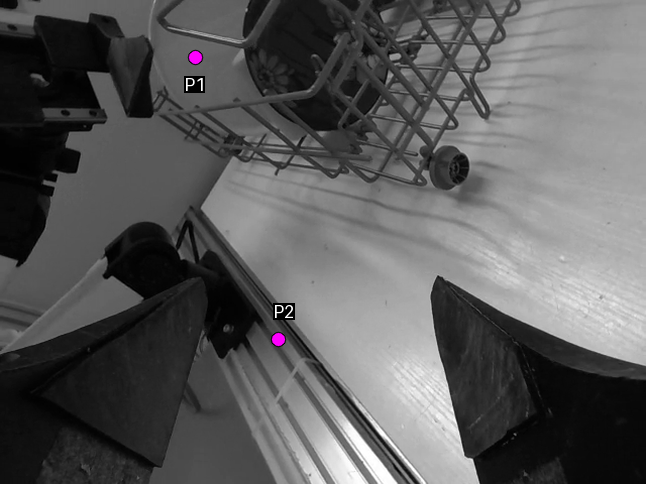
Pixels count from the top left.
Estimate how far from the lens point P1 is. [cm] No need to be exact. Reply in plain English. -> The estimated depth of point P1 from the camera is 48 centimetres.
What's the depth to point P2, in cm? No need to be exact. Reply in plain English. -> Point P2 appears at a camera distance of 42 centimetres.
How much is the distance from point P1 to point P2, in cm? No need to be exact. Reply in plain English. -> The distance separating point P1 and point P2 is roughly 35 centimetres.
